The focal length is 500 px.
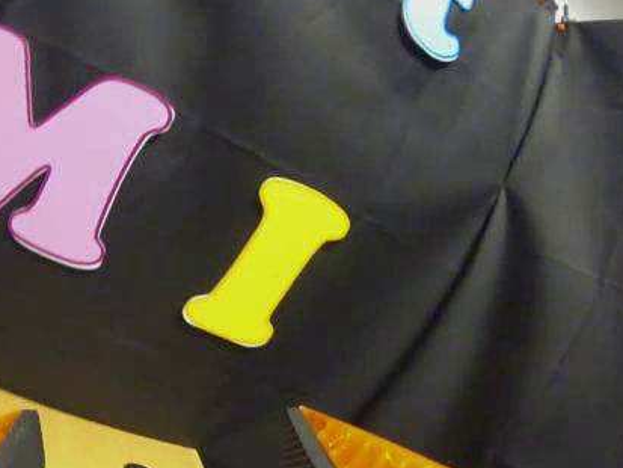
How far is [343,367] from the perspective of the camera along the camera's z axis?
87.4 cm

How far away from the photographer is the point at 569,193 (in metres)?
0.899

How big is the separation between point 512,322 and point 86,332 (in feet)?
2.525

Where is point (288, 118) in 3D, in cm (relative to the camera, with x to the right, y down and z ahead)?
(-2.9, -19.6, 71.1)

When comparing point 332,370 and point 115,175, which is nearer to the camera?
point 115,175

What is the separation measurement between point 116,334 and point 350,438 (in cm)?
64.7

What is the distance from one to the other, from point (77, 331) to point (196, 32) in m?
0.551

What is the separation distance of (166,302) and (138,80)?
1.248 ft

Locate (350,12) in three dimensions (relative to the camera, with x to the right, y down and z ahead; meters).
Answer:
(0.090, -0.413, 0.738)

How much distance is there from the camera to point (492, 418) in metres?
0.831

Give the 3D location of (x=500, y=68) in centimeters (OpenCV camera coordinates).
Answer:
(42.9, -37.5, 92.3)

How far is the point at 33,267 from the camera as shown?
602 mm

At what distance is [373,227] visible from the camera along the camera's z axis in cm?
81.7

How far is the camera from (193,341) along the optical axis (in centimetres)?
74.5

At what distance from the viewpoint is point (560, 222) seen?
88.1 cm

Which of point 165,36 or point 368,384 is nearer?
point 165,36

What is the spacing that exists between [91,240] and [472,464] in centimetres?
83.9

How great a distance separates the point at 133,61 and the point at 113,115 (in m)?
0.097

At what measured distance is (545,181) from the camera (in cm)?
92.2

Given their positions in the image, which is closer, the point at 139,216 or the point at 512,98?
the point at 139,216

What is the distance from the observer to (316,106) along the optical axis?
72.6 cm
